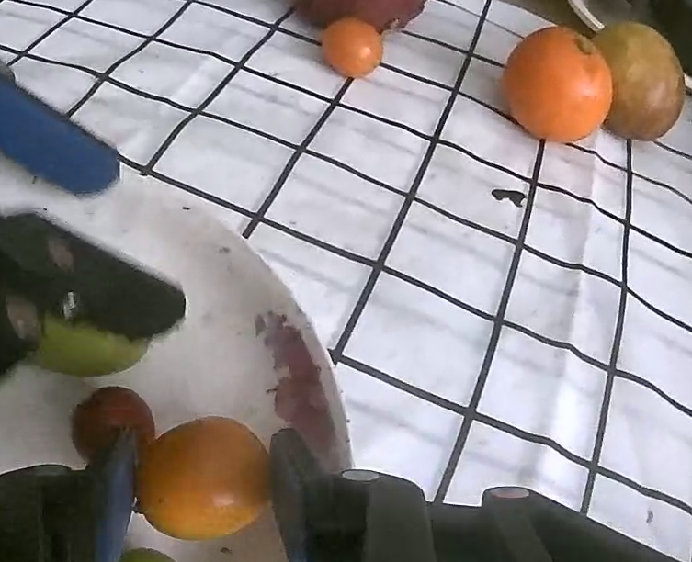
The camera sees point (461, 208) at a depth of 26.9 cm.
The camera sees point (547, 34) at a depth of 28.6 cm.
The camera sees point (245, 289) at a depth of 19.3 cm.
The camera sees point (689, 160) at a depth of 32.8 cm.
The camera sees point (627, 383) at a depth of 23.2 cm.
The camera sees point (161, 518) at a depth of 13.1 cm.
